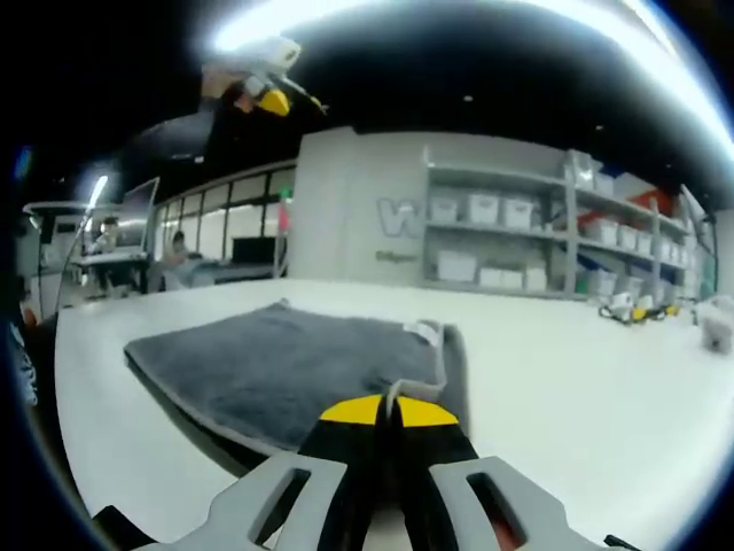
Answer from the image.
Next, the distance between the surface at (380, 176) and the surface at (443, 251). Straight-line distance, the surface at (380, 176) to the surface at (443, 251): 4 feet.
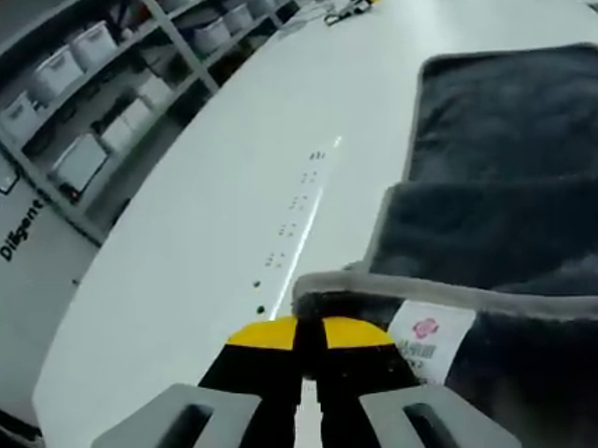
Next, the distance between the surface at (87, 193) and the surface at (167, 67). Straight-line distance, the surface at (87, 193) to the surface at (167, 67): 5 feet.
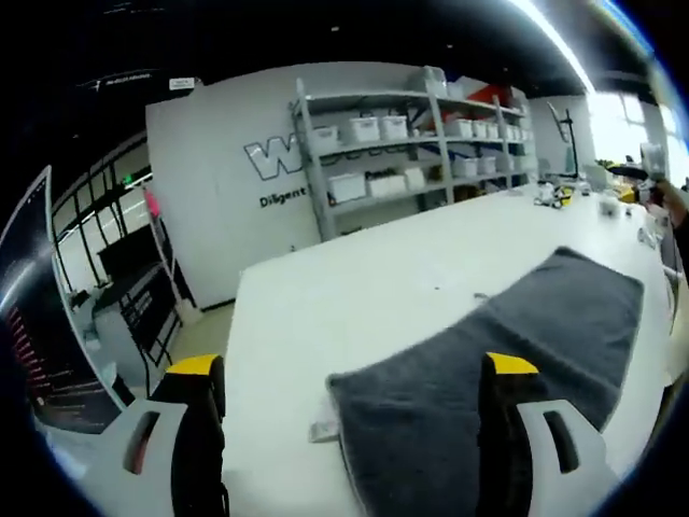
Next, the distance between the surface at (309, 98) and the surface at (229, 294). Straight-line distance, the surface at (309, 98) to the surface at (229, 294): 7 feet.
